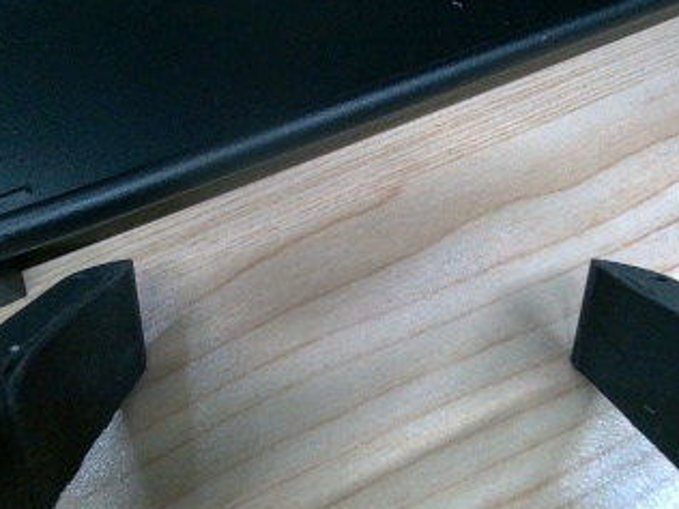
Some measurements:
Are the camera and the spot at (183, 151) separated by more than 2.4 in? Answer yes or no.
yes
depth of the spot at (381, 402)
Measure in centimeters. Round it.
It's about 12 cm away.
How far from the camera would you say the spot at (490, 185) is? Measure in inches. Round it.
That's 6 in.
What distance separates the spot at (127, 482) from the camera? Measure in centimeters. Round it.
About 11 cm from the camera.
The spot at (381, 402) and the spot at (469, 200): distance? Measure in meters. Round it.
Estimated: 0.07 m.
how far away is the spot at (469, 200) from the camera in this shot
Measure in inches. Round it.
Around 6 in.
